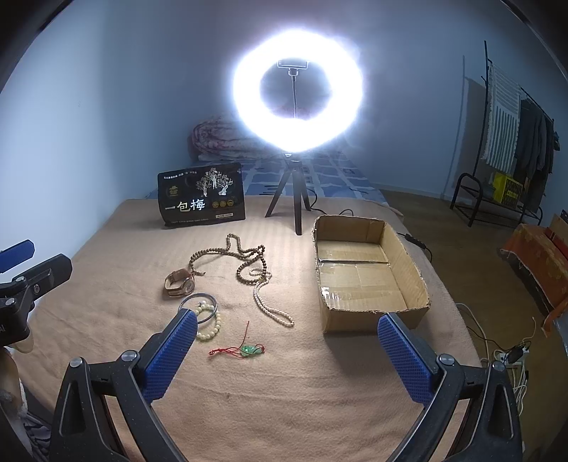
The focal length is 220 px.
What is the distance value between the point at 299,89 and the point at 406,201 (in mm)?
1620

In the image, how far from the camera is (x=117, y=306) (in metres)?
0.320

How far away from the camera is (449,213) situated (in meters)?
1.525

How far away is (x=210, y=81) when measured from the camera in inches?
49.25

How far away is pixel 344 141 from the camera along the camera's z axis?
64.07 inches

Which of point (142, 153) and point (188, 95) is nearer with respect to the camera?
point (142, 153)

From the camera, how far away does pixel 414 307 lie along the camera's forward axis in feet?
1.025

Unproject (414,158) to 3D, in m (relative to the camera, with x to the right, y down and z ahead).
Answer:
(1.181, -0.809, 1.627)

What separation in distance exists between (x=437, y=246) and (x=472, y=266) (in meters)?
0.269

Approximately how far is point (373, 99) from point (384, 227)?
5.065 ft

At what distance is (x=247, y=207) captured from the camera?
652 mm

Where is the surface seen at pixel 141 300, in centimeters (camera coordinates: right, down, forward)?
(-27.3, 10.2, 34.0)

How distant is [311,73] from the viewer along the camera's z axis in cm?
35.8

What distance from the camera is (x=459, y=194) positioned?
1713 millimetres

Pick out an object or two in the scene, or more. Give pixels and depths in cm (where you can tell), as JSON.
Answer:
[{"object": "open cardboard box", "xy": [408, 270], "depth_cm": 35.8}, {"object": "green pendant", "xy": [249, 350], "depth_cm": 28.3}, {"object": "white bead strand", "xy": [270, 309]}, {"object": "lit ring light", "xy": [297, 90]}]

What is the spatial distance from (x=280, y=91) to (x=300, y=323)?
48.4cm

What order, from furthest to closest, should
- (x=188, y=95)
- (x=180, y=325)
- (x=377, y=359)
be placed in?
(x=188, y=95)
(x=377, y=359)
(x=180, y=325)

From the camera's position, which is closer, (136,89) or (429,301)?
(429,301)
